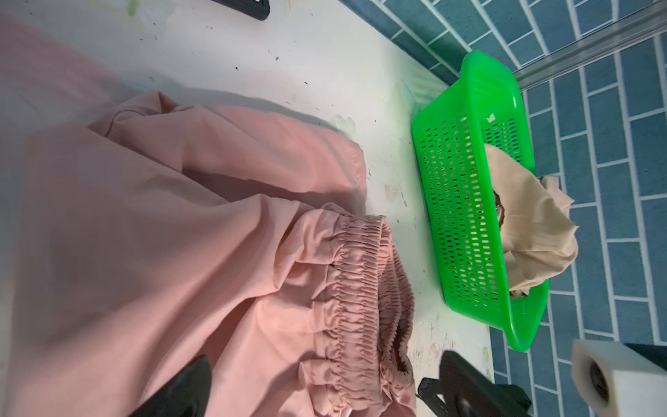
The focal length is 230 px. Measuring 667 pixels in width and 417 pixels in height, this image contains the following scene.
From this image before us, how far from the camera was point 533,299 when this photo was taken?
1.341ft

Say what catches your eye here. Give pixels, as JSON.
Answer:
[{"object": "green mesh basket", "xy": [466, 202]}]

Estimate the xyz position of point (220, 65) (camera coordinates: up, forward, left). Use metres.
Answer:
(0.121, 0.189, 0.085)

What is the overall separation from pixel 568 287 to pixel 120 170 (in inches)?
27.48

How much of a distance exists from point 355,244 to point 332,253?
0.020 meters

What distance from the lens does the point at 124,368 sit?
11.8cm

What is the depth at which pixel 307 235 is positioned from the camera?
0.574 ft

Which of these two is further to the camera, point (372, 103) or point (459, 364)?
point (372, 103)

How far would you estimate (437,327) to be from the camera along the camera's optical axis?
0.376 meters

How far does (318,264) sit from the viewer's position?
0.179 m

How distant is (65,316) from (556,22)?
65.9 cm

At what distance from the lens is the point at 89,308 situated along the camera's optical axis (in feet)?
0.373

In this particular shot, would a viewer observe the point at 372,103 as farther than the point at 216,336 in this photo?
Yes

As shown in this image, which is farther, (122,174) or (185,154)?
(185,154)

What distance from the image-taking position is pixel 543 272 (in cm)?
39.1

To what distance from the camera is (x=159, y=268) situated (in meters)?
0.126

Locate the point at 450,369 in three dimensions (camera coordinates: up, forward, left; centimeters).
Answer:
(-4.9, 8.4, -4.5)

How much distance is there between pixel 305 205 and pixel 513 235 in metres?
0.427
